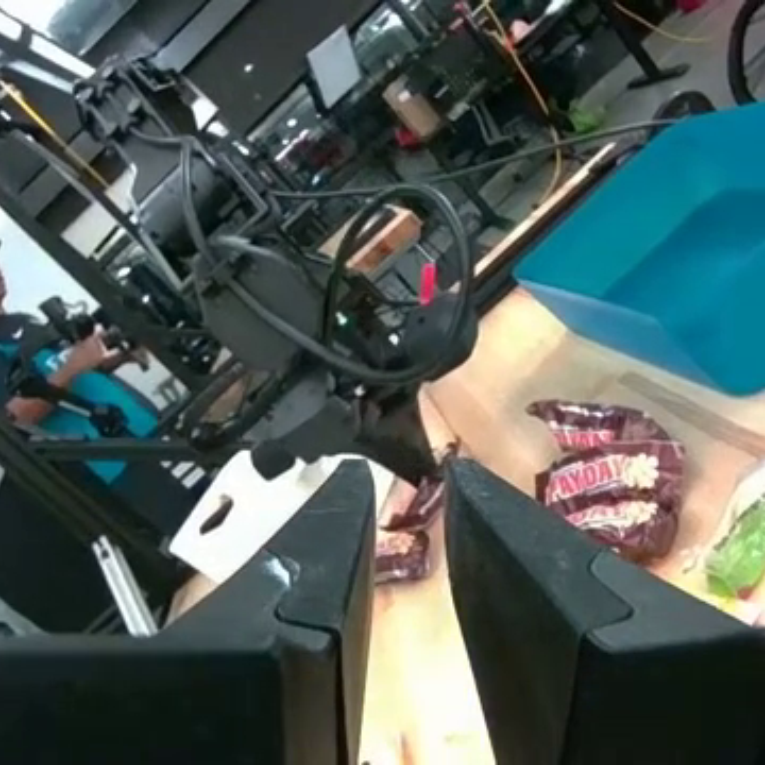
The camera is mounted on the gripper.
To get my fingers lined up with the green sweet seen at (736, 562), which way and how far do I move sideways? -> 5.7in to the right or so.
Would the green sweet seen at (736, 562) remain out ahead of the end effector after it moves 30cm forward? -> no
